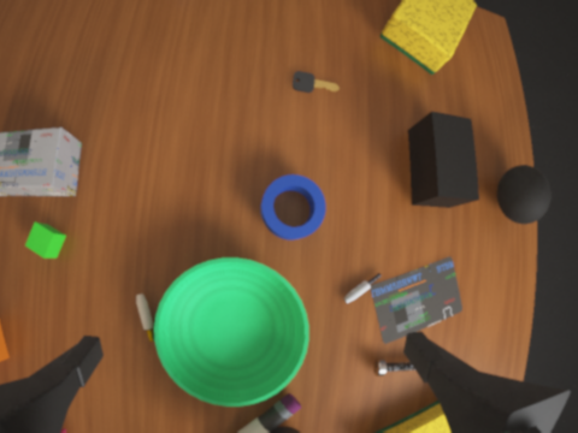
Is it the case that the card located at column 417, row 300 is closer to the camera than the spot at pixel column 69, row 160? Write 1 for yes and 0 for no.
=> 0
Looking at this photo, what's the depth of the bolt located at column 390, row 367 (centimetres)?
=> Maybe 27 centimetres.
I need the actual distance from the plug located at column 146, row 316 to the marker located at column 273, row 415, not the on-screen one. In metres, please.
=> Best guess: 0.13 metres.
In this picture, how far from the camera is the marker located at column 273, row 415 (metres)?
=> I'd say 0.25 metres.
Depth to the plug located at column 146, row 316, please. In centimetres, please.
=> Estimated at 25 centimetres.
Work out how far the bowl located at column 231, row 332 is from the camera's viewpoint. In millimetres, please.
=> I'd say 265 millimetres.
